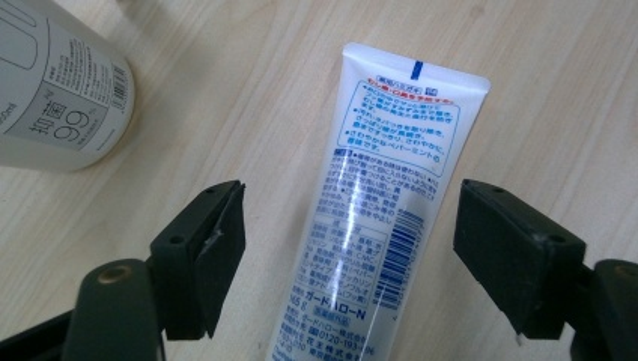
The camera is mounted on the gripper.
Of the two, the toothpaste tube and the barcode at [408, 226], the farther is the toothpaste tube.
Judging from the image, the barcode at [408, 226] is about 0.031m long.
